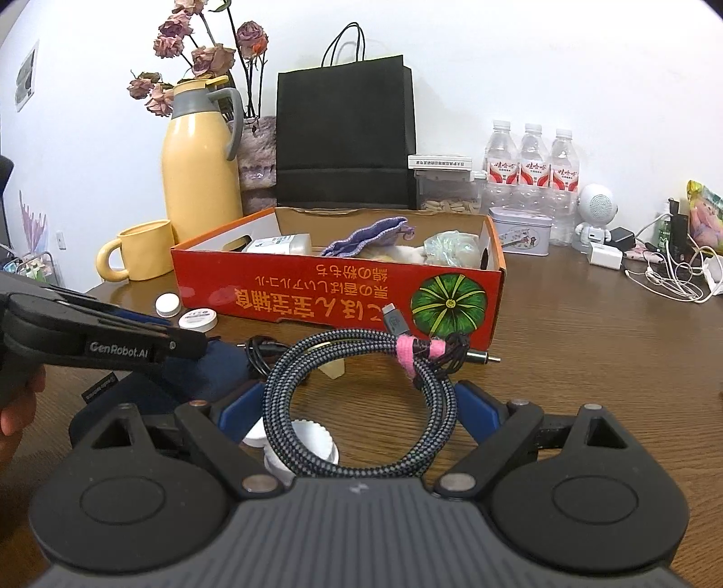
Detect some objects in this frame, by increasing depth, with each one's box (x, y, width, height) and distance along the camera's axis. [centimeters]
- white bottle cap: [264, 420, 75, 66], 16.7 cm
- white bottle cap: [243, 418, 25, 30], 16.9 cm
- red cardboard box: [172, 208, 334, 142], 25.0 cm
- purple cloth: [321, 217, 93, 40], 28.6 cm
- white bottle cap: [178, 308, 39, 24], 30.0 cm
- white bottle cap: [155, 293, 26, 25], 32.6 cm
- yellow mug: [96, 220, 79, 62], 42.6 cm
- white power adapter: [587, 242, 36, 28], 43.5 cm
- yellow thermos jug: [161, 76, 82, 166], 46.2 cm
- plastic water bottle: [513, 123, 37, 89], 50.5 cm
- plastic water bottle: [545, 129, 34, 117], 51.1 cm
- plastic water bottle: [481, 120, 36, 93], 52.3 cm
- black paper bag: [276, 53, 140, 156], 53.0 cm

